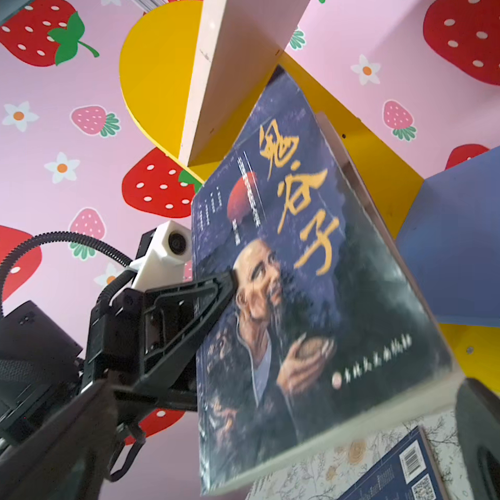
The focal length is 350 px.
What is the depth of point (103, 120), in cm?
77.8
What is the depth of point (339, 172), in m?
0.20
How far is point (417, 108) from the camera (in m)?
0.66
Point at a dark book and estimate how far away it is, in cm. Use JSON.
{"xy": [328, 360], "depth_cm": 16.7}
